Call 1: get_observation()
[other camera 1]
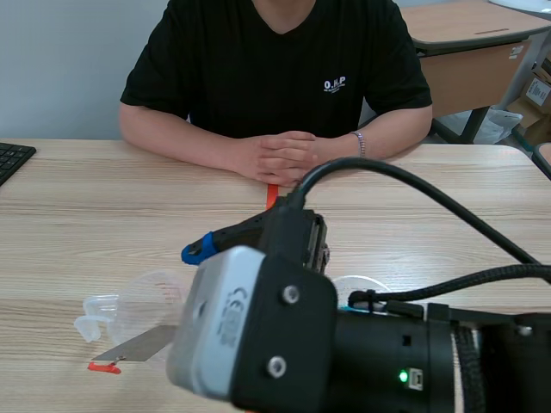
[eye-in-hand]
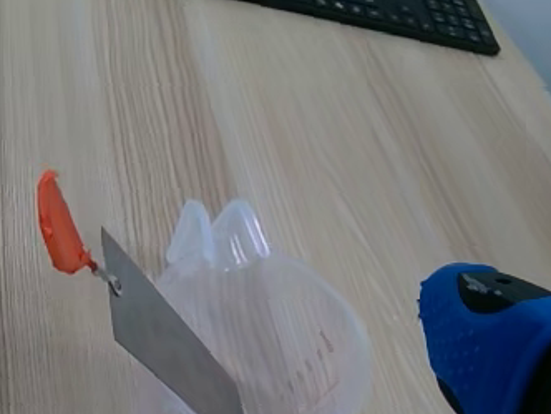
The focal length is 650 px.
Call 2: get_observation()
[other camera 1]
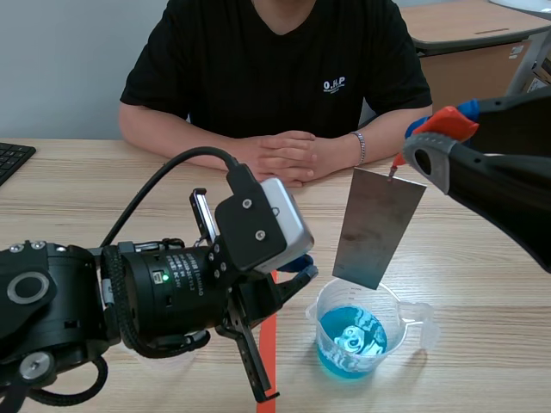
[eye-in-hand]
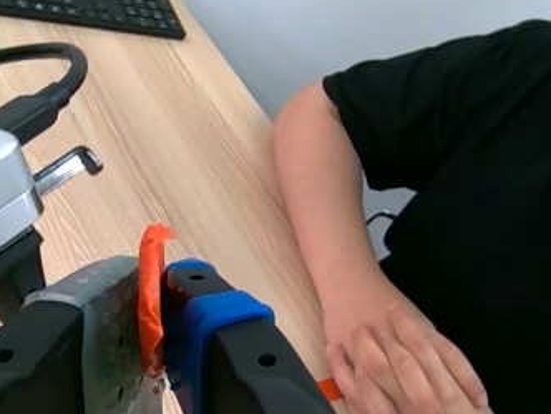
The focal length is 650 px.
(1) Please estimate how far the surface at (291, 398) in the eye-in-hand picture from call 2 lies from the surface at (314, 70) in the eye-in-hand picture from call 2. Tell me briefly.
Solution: ~0.894 m
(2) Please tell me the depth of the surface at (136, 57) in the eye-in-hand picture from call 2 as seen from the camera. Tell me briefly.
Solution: 0.759 m.
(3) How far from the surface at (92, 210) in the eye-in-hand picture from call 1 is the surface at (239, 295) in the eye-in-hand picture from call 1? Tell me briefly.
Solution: Just about 0.124 m.
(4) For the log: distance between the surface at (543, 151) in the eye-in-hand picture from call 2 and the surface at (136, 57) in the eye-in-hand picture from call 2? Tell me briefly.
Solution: Somewhere around 0.445 m.
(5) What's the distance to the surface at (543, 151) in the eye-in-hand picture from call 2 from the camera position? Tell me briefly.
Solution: It's 0.601 m away.
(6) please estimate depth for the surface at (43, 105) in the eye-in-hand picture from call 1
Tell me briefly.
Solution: Its depth is about 0.415 m.
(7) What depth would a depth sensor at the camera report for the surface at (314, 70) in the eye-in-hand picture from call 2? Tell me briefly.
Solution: Around 0.947 m.
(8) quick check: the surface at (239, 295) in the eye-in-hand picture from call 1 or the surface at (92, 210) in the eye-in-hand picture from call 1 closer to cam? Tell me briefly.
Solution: The surface at (239, 295) in the eye-in-hand picture from call 1 is in front.
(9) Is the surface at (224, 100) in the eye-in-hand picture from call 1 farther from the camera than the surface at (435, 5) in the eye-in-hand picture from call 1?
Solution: No.
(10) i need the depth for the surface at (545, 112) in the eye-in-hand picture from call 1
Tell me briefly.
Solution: Close to 0.670 m.
